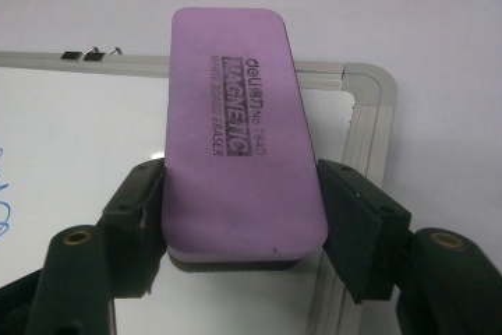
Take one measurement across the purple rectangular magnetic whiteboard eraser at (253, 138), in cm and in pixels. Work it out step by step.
Physical span: about 4.6 cm
Opposite edges: (166, 138), (308, 138)
Span in pixels = 308 - 166 = 142 px
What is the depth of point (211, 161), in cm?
9.4
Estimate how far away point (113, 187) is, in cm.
17.1
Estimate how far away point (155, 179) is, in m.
0.085
